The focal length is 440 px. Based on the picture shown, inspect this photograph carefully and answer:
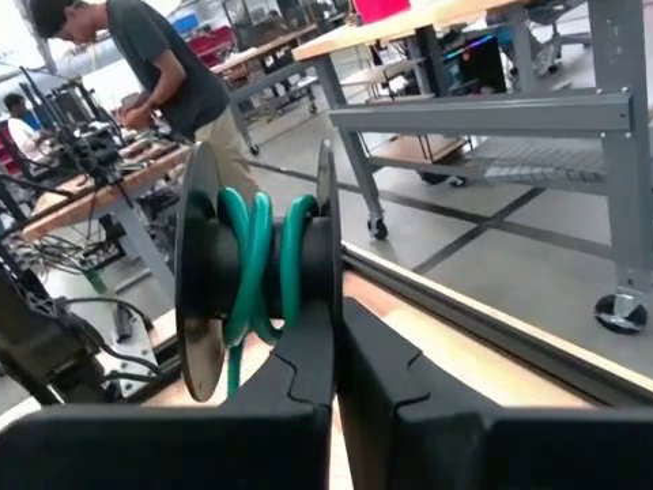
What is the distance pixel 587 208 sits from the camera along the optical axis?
194.5 centimetres

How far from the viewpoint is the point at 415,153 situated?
196.2 cm

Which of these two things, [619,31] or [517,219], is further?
[517,219]

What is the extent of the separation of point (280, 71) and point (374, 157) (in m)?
3.660

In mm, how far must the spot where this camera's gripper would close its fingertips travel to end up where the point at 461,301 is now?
387

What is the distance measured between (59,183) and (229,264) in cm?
253.9

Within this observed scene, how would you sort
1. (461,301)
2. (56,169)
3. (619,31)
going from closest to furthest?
(461,301), (619,31), (56,169)

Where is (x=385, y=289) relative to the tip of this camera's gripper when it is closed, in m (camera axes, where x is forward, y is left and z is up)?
(0.448, -0.071, -0.037)

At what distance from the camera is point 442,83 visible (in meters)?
2.133

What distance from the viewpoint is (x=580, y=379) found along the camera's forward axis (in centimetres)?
35.3

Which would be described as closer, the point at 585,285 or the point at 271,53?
the point at 585,285

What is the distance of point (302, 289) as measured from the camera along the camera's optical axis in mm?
105

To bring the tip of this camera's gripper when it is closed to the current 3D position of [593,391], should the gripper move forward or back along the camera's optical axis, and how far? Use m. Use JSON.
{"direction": "forward", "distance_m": 0.232}

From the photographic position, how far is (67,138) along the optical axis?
1913 millimetres

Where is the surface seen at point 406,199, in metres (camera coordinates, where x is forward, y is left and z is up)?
(2.654, -0.464, 0.271)

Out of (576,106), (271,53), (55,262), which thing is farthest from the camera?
(271,53)

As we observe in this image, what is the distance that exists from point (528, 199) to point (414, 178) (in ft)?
2.726

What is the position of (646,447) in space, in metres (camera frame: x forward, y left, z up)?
(0.037, -0.025, -0.016)

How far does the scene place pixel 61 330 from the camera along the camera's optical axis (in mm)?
450

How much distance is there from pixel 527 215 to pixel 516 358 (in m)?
1.833

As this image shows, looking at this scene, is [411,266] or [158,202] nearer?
[411,266]

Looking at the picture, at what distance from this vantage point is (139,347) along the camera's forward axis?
597mm

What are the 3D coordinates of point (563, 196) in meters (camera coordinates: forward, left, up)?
(2.090, -1.075, 0.221)

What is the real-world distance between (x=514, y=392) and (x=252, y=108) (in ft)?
19.508

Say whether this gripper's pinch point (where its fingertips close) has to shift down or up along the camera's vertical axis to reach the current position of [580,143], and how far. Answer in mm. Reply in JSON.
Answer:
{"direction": "up", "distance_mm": 318}

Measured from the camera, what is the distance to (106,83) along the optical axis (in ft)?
13.354

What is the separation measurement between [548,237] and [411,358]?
200.3 centimetres
